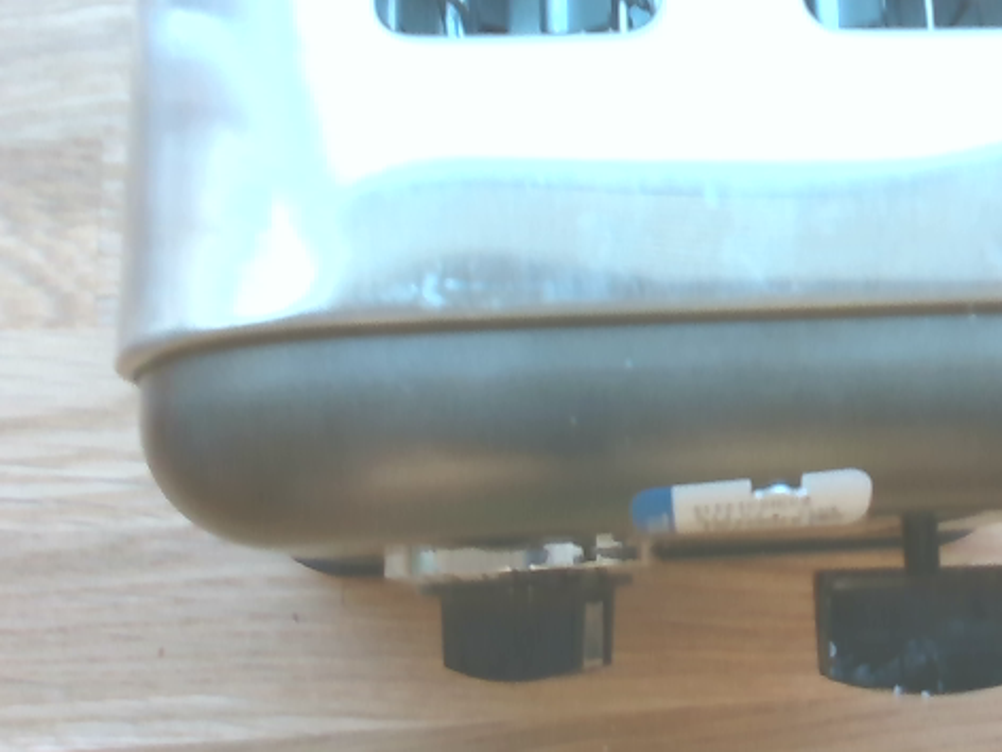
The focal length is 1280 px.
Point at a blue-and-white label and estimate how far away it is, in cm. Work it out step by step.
Position in the image: (828, 498)
Endpoints: (631, 510), (870, 495)
Size in the image = √((870 − 631)² + (510 − 495)²) = 239 px
Real size ≈ 3.2 cm
Depth = focal length × real size / size in the image = 1280 × 3.2 / 239 = 17.1 cm
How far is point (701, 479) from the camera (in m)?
0.169
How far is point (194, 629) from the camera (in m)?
0.316
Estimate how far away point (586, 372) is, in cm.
16.3
